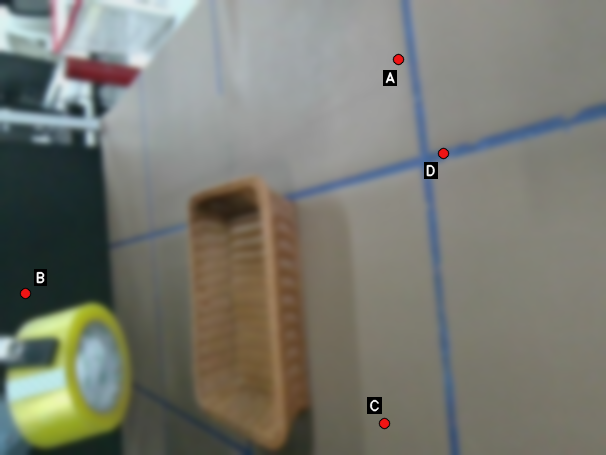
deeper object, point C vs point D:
Point C.
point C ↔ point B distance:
119.7 centimetres.
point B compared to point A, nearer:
Point A.
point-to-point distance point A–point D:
11.6 centimetres.
